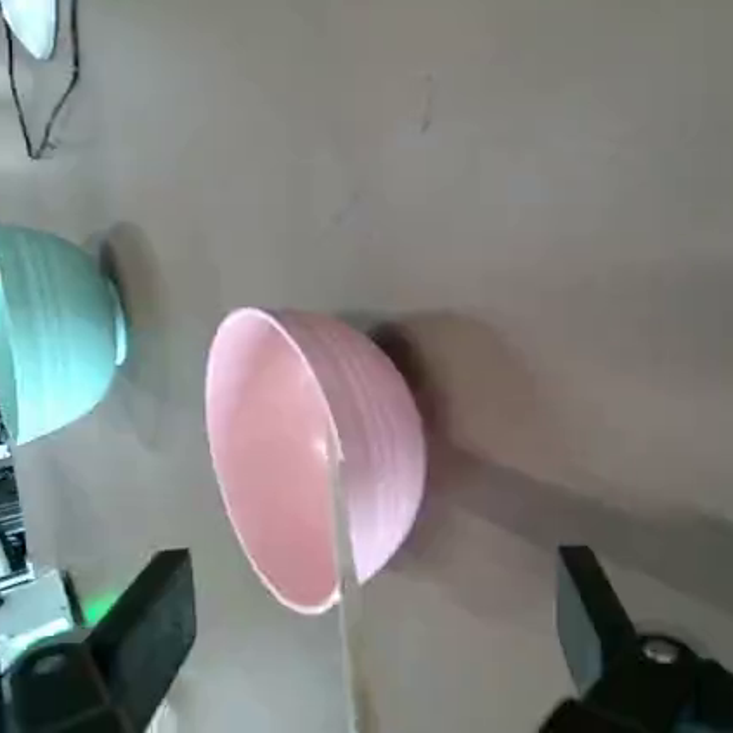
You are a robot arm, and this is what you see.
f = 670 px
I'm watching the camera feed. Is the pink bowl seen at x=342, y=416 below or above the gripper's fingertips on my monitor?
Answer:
Above
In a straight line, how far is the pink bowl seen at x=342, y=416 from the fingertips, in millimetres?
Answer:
About 67mm
